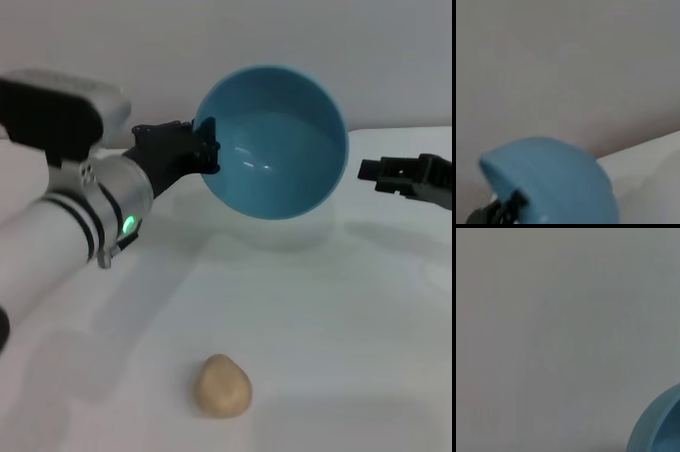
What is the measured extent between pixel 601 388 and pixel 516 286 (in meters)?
0.158

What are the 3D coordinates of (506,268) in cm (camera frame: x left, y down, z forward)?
(5.9, -6.9, 27.4)

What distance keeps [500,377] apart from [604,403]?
0.129 metres

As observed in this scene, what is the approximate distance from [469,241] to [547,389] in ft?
0.580

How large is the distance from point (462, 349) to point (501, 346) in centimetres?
3.9

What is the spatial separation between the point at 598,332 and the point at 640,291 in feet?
0.210

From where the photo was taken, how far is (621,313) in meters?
0.321

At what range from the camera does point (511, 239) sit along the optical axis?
0.900ft

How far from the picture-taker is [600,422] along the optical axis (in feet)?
1.143

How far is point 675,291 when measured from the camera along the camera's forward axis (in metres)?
0.331

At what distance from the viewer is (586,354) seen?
0.326m

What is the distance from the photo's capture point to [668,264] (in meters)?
0.321

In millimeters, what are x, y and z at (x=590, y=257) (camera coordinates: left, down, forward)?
(-23, -85, 296)

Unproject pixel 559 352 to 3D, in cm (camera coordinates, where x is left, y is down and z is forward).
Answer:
(0.9, 1.4, 31.8)

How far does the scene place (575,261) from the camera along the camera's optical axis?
0.292m

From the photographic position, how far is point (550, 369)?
323 millimetres

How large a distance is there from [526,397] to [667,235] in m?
0.239

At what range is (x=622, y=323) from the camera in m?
0.325
